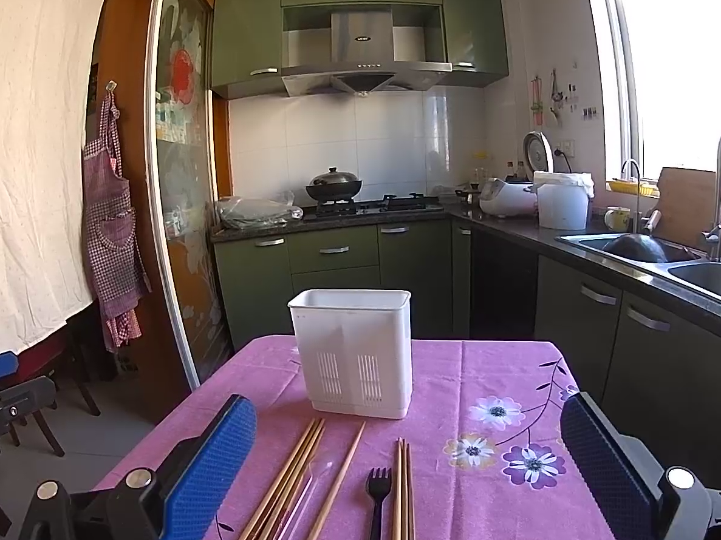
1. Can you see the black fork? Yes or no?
Yes.
